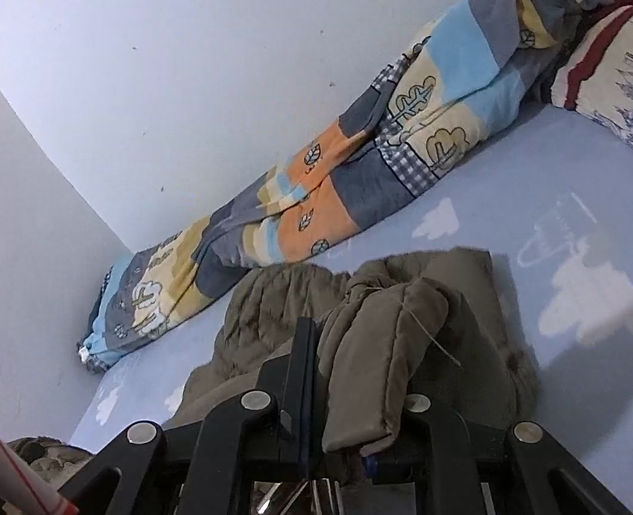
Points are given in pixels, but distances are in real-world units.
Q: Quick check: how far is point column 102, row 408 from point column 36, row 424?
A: 10.3 inches
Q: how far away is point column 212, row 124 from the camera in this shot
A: 45.3 inches
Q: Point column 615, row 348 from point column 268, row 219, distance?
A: 27.8 inches
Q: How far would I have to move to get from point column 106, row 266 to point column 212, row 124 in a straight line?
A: 28.7 inches
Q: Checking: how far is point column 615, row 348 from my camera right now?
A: 10.1 inches
